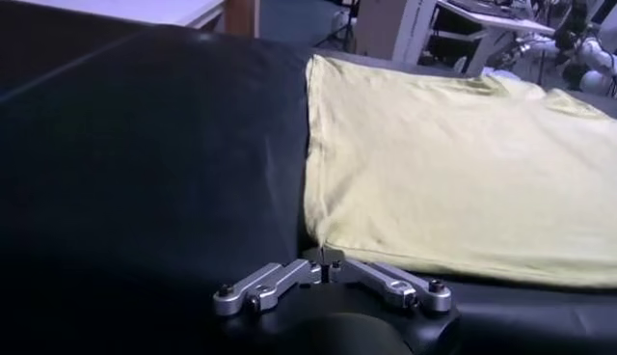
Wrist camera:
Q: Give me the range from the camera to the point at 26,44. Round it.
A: 48 cm
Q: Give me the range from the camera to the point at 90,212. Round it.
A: 26 cm
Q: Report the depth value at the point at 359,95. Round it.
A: 51 cm
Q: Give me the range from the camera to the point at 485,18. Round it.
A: 138 cm
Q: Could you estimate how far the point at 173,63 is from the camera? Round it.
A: 51 cm
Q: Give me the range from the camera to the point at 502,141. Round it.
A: 45 cm
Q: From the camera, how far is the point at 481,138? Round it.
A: 45 cm
